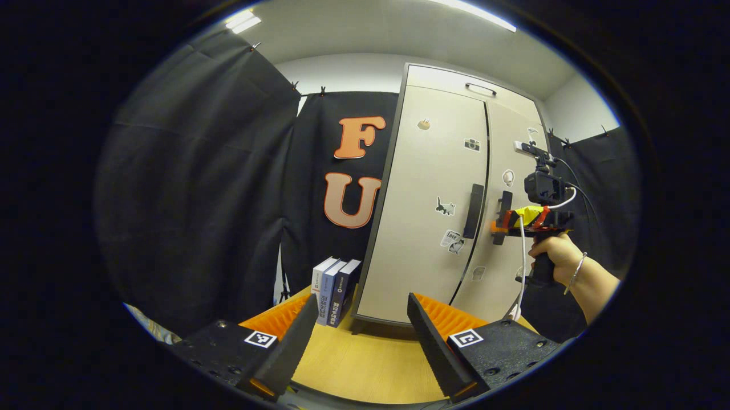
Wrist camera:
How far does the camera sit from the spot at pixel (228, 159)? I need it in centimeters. ~57.6 centimetres
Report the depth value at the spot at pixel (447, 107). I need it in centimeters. ~42.1 centimetres
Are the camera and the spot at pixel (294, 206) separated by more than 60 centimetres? yes
